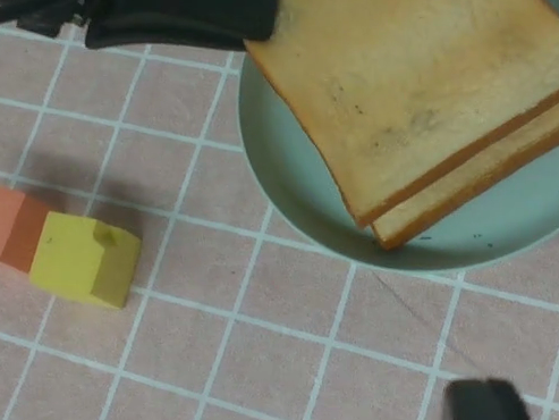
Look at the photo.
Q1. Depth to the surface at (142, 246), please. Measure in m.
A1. Looks like 0.504 m.

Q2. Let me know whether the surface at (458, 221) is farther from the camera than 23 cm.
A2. yes

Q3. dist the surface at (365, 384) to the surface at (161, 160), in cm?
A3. approx 15.5 cm

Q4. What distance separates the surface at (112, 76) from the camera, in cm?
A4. It's roughly 54.1 cm from the lens.

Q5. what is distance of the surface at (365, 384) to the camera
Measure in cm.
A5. Close to 44.7 cm.

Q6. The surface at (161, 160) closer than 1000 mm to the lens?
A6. yes

